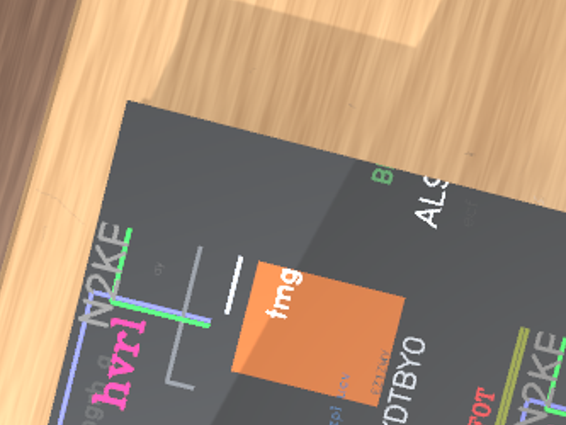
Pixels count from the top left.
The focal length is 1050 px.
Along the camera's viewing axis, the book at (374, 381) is twenty-nine centimetres out.
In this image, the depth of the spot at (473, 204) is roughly twenty-nine centimetres.
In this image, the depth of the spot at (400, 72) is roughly thirty-one centimetres.
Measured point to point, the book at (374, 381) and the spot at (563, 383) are five centimetres apart.
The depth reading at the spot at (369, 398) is twenty-nine centimetres.
